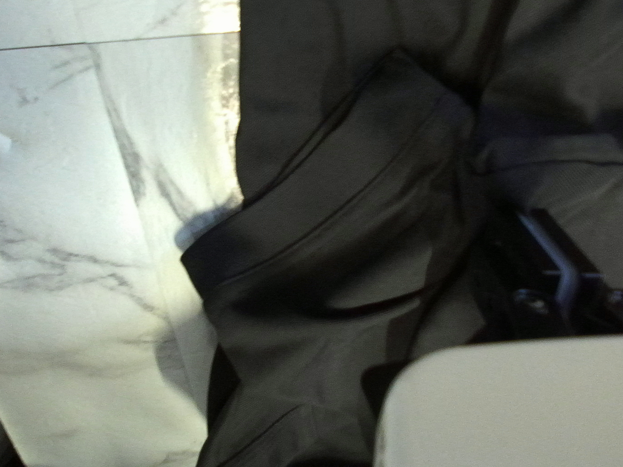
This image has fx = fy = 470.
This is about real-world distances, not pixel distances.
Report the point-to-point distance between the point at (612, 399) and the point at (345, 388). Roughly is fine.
7 in
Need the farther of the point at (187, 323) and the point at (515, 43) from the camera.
the point at (187, 323)
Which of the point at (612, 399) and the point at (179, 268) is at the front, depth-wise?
the point at (612, 399)
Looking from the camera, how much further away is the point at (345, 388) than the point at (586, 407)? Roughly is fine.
7 in
